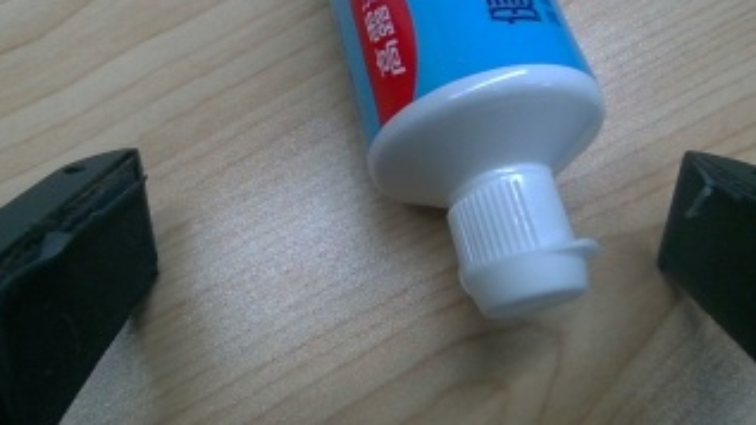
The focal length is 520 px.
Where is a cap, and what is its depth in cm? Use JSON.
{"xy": [523, 270], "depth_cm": 6.9}
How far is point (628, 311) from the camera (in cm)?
9.4
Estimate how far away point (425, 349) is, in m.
0.09
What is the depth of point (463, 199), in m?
0.07
